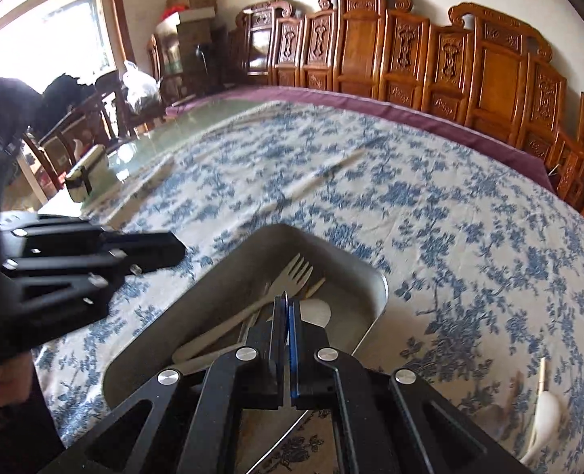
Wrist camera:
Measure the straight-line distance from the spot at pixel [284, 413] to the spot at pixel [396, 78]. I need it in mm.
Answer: The straight-line distance between the spot at pixel [284, 413] and the spot at pixel [396, 78] is 1287 millimeters.
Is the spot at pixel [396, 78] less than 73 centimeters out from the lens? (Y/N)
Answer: N
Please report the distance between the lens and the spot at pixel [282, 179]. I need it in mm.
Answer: The z-distance from the camera to the spot at pixel [282, 179] is 362 millimeters.
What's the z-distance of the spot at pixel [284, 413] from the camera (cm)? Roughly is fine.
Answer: Relative to the camera, the spot at pixel [284, 413] sits at a depth of 15 centimeters.
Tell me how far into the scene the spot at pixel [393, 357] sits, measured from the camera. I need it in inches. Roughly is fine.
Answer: The range from the camera to the spot at pixel [393, 357] is 7 inches.
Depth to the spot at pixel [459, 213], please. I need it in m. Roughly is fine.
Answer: From the lens, the spot at pixel [459, 213] is about 0.29 meters away.
